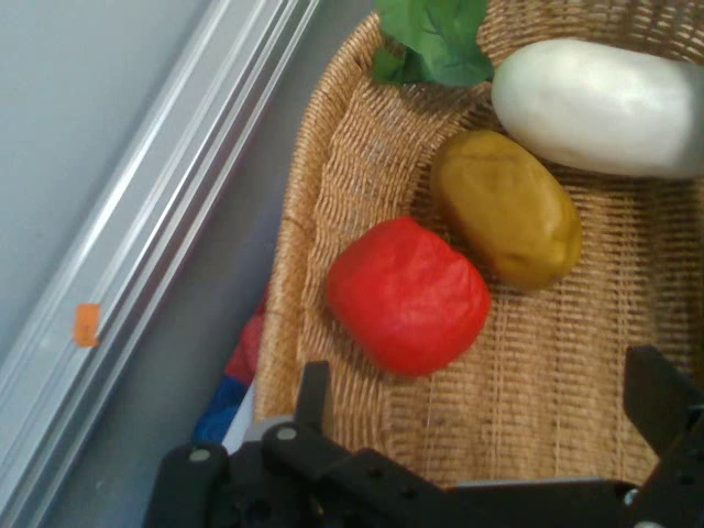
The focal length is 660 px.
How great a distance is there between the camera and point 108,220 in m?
0.488

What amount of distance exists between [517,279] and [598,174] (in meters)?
0.091

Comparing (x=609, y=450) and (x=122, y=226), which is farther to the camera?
(x=122, y=226)

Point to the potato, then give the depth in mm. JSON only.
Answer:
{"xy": [506, 208], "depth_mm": 307}

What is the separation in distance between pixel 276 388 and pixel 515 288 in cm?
13.8

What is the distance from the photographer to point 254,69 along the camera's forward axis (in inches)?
21.40

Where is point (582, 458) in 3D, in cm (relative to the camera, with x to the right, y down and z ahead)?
(11.1, 9.5, 32.5)

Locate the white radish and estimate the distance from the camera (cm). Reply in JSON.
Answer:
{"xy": [600, 107], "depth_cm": 31.2}

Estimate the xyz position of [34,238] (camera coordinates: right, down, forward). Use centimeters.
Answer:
(-21.9, -1.7, 46.3)

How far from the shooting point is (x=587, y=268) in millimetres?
350

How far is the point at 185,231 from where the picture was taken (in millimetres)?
525

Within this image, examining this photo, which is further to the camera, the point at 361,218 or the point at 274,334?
the point at 361,218

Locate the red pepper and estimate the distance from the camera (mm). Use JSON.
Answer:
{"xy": [407, 295], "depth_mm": 295}

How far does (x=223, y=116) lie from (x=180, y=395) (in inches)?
9.07

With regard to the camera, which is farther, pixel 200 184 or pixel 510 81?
pixel 200 184

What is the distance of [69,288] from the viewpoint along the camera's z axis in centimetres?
46.2

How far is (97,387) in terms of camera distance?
451mm

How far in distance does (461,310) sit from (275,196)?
338 millimetres

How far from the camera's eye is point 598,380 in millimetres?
335

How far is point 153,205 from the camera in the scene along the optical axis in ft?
1.649
